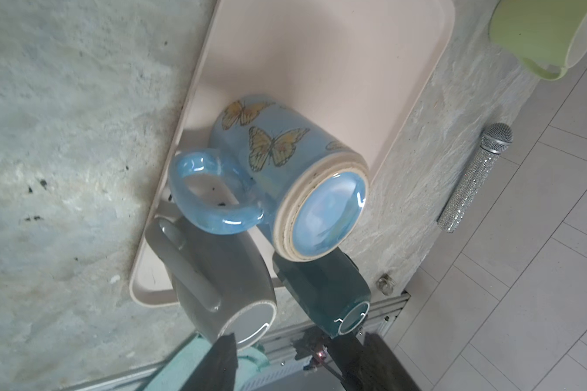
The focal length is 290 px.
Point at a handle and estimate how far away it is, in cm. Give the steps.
Pixel: (231, 218)
Edge pixels: (178, 206), (249, 177)
Apparent span = √((249 − 178)² + (206 − 177)²) = 77 px
Real span ≈ 5.0 cm
Distance = focal length × real span / apparent span = 290 × 5.0 / 77 = 18.8 cm
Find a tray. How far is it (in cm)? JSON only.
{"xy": [333, 22], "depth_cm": 26.2}
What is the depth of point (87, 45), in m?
0.17
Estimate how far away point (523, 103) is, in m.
0.62
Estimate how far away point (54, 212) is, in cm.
20.7
